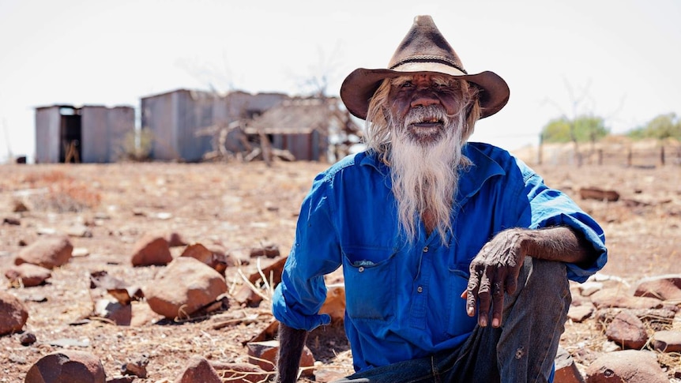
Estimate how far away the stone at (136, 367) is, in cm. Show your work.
Opposite edges: (121, 366), (147, 366)
Physical size ≈ 11.9 cm
Apparent size = 147 - 121 = 26 px
Focal length ≈ 640 px
Distance from the camera = focal length × physical size / apparent size = 640 × 11.9 / 26 = 292.9 cm
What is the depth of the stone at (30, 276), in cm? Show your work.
Opposite edges: (4, 274), (51, 274)
Physical size ≈ 34.0 cm
Apparent size = 51 - 4 = 47 px
Distance from the camera = focal length × physical size / apparent size = 640 × 34.0 / 47 = 463.0 cm
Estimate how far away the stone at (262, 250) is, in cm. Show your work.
Opposite edges: (249, 251), (280, 251)
Physical size ≈ 25.3 cm
Apparent size = 280 - 249 = 31 px
Distance from the camera = focal length × physical size / apparent size = 640 × 25.3 / 31 = 522.3 cm
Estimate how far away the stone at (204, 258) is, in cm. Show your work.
Opposite edges: (185, 247), (227, 266)
Physical size ≈ 32.4 cm
Apparent size = √((227 - 185)² + (266 - 247)²) = 46 px
Distance from the camera = focal length × physical size / apparent size = 640 × 32.4 / 46 = 450.8 cm
